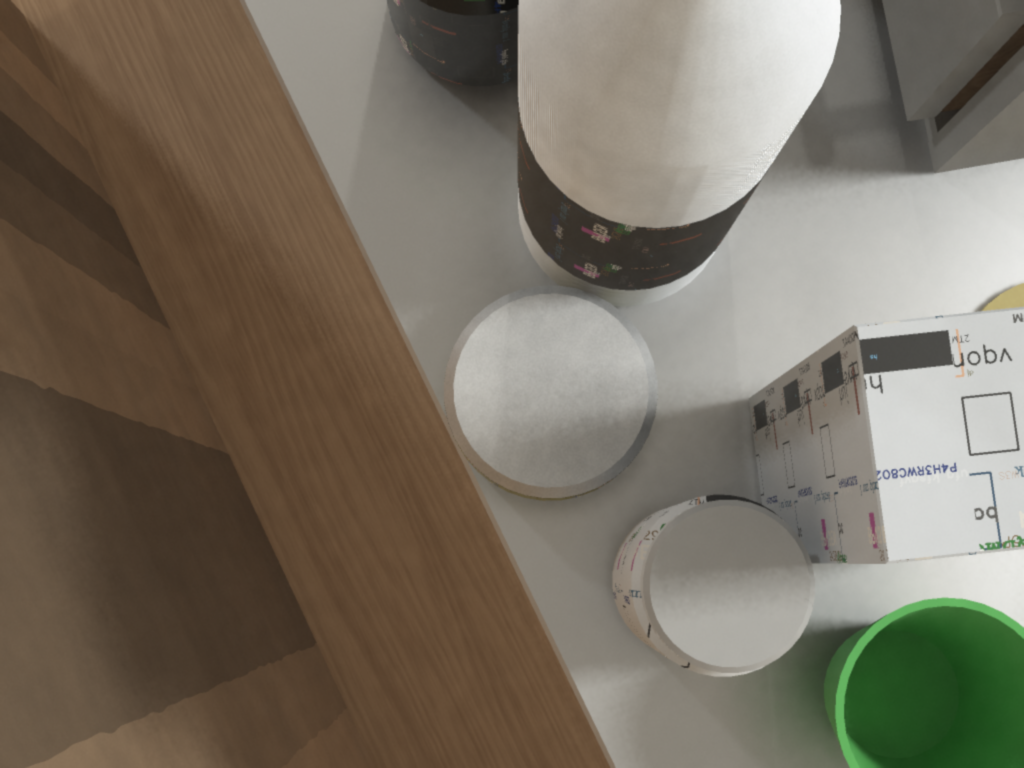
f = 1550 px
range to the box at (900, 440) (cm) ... 43.8
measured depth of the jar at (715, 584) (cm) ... 50.3
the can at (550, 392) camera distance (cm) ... 60.9
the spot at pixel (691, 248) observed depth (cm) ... 54.4
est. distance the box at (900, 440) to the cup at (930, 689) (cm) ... 22.5
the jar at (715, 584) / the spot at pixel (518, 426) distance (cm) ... 13.1
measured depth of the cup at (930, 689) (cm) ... 62.6
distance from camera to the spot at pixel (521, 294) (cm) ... 61.5
